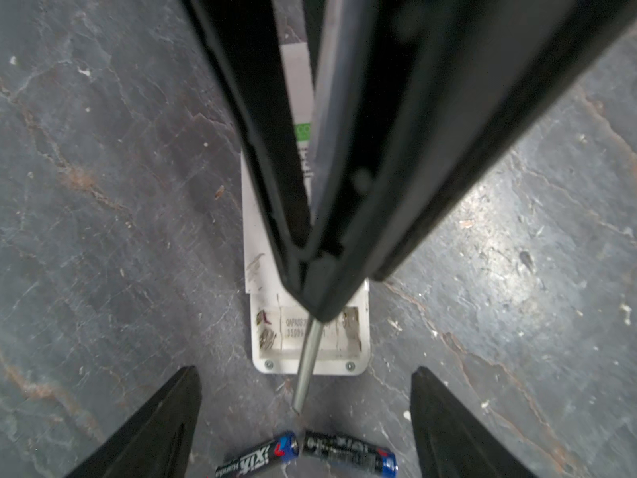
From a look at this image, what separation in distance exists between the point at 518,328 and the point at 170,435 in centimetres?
14.5

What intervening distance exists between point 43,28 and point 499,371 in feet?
0.96

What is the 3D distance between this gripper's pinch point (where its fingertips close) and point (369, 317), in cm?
4.9

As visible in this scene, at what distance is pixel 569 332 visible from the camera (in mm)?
127

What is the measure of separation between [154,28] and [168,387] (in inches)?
6.47

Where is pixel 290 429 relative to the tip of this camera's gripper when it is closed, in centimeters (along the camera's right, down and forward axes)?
(-0.8, 4.0, 3.9)

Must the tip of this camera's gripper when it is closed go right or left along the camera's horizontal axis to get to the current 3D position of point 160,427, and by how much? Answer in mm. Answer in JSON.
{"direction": "left", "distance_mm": 36}

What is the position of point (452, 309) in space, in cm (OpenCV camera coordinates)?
(6.2, 3.1, 13.0)

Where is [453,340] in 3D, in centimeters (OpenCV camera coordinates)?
(6.2, 4.4, 13.0)

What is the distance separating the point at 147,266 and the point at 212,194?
51mm

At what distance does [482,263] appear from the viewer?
0.422ft

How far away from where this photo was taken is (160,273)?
5.41 inches

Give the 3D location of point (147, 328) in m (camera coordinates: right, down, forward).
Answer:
(-0.092, 0.045, 0.138)

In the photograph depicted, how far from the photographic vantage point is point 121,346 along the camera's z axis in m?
0.14

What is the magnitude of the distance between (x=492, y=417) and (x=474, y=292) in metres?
0.05

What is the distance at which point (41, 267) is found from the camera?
14.1 centimetres

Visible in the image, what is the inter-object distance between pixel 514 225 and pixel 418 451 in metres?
0.10

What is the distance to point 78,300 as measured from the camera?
0.14 m

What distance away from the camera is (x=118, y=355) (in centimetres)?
14.0

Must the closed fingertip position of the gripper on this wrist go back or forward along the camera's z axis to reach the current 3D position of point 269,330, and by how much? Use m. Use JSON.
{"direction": "forward", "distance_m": 0.034}

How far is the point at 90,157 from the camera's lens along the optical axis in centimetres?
13.9

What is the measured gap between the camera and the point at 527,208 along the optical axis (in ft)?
0.42
